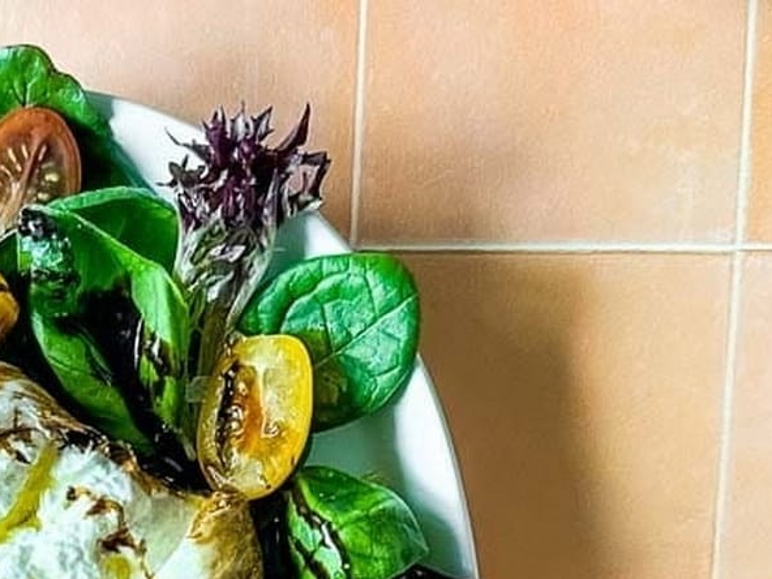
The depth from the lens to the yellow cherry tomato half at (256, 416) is 51.7 centimetres.
